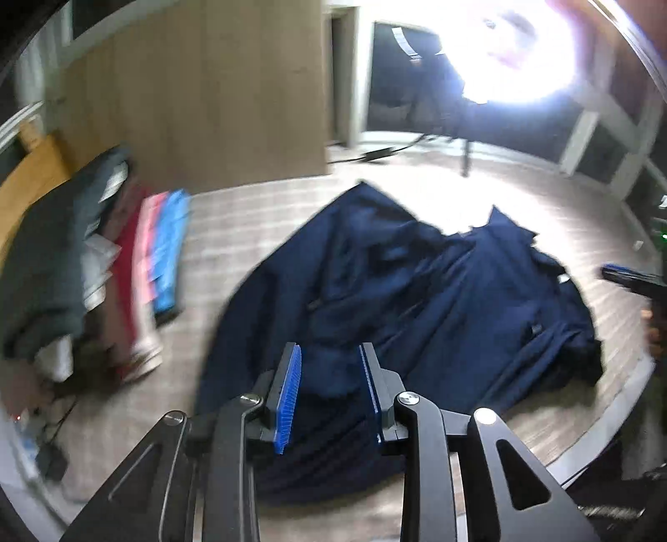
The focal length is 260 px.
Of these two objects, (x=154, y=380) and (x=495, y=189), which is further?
(x=495, y=189)

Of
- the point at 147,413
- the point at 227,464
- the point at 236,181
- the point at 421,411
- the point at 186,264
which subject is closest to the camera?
the point at 227,464

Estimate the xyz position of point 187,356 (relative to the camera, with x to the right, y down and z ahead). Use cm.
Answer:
(-17.2, 9.2, 26.3)

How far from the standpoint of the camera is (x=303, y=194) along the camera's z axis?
0.43 m

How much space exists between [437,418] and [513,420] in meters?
0.26

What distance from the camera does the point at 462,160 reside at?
0.53 meters

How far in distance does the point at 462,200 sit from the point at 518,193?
0.21m

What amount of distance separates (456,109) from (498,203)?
25.9 cm

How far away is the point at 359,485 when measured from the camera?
0.18m

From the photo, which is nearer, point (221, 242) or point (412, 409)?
point (412, 409)

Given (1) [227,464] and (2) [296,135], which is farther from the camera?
(2) [296,135]

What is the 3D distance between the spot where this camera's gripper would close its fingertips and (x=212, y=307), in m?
0.23

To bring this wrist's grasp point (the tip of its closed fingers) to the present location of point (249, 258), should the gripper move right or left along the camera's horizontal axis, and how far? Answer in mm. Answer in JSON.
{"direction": "left", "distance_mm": 115}

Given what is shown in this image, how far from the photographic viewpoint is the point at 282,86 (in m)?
0.35

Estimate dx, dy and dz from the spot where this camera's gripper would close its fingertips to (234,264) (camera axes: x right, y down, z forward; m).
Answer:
(-0.135, -0.056, 0.211)

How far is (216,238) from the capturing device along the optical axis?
370 millimetres

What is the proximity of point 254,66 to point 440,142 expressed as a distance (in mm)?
476

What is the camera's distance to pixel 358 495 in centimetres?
17.9

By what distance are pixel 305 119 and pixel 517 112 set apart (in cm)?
53.3

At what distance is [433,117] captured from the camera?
19.50 inches

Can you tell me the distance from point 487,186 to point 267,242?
49.2 centimetres

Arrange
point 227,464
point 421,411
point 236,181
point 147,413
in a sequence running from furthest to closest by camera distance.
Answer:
point 236,181 → point 147,413 → point 421,411 → point 227,464

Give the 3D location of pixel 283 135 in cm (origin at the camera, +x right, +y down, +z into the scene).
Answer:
(-9.1, -27.2, 42.7)

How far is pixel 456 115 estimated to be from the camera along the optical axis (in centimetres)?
48.3

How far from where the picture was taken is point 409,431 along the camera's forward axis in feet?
0.21

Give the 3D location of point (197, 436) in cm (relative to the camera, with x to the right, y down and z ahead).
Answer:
(-4.1, 4.9, 6.1)

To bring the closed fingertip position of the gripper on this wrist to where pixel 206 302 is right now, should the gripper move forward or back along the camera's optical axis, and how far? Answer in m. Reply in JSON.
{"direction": "forward", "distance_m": 0.176}
